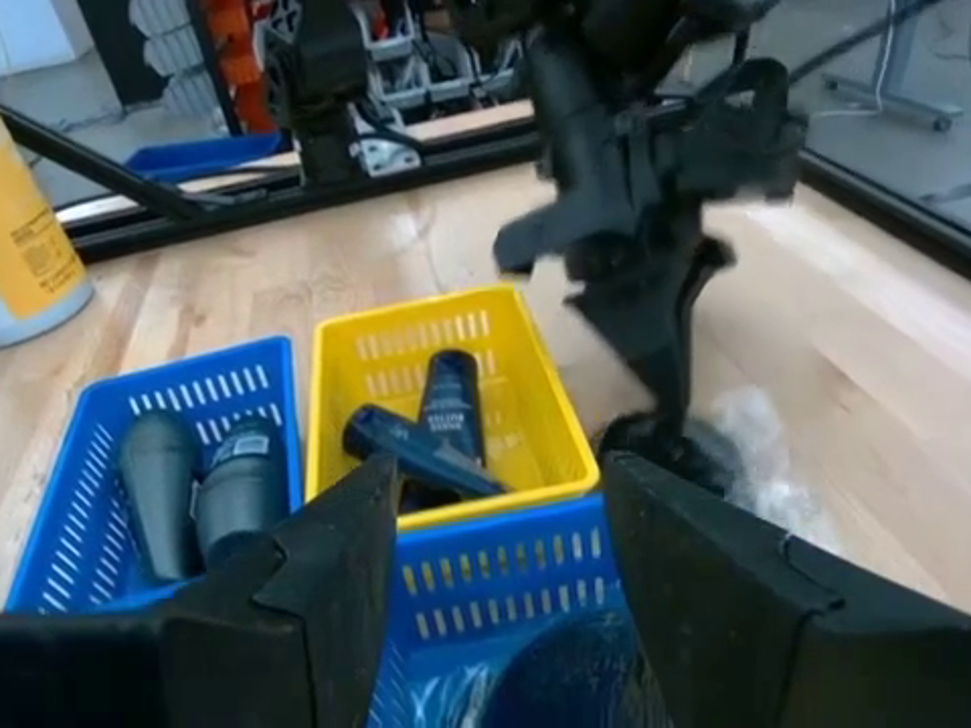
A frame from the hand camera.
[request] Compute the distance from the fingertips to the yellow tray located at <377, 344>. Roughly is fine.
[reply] 260 millimetres
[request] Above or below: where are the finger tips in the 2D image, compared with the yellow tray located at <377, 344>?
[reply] below
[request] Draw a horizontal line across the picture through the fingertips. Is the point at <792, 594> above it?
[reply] no
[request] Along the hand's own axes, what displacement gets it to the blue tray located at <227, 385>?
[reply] 125 millimetres left, then 78 millimetres down, then 235 millimetres forward
